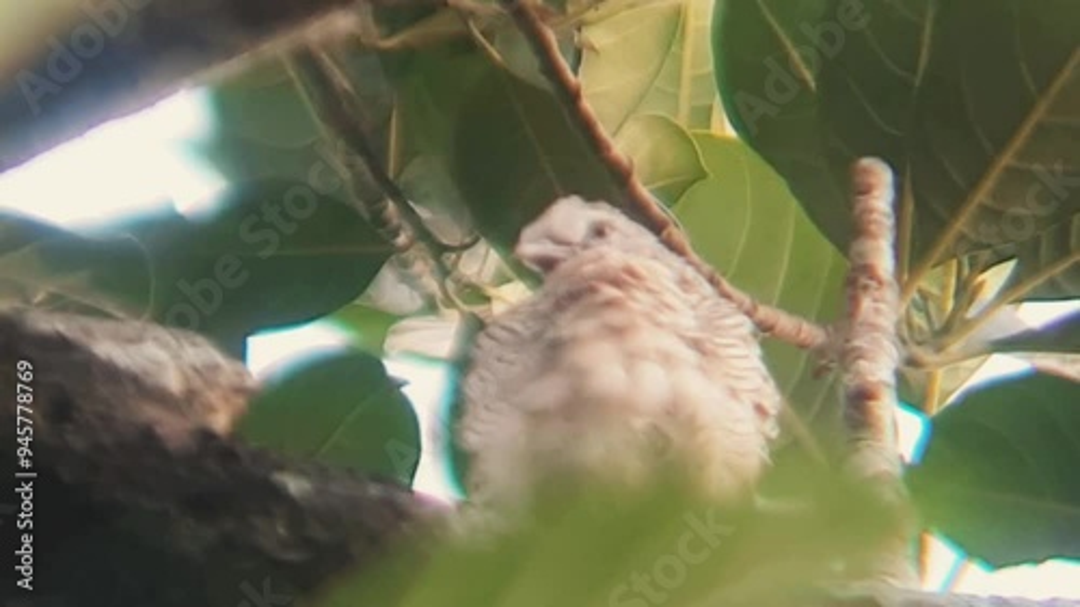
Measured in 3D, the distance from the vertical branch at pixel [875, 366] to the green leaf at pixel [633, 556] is 279 mm.
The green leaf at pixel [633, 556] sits 357 mm from the camera.
